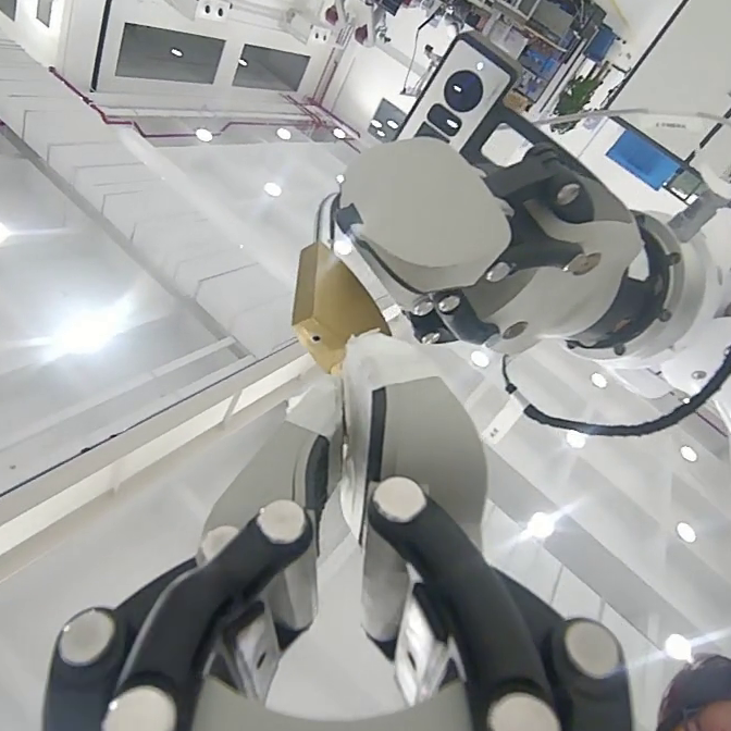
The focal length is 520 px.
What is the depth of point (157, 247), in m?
4.462
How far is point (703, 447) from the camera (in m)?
5.837
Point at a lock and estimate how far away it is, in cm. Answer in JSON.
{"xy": [334, 313], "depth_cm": 16.1}
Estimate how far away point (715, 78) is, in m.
1.524
